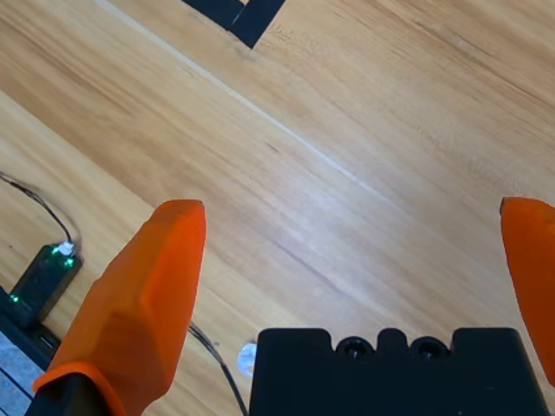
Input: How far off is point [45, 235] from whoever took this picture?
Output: 363mm
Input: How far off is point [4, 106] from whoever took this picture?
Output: 367mm
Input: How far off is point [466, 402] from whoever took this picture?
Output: 70mm
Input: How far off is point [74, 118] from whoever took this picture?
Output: 354mm
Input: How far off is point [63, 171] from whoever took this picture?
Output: 357mm
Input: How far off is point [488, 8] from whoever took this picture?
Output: 283mm
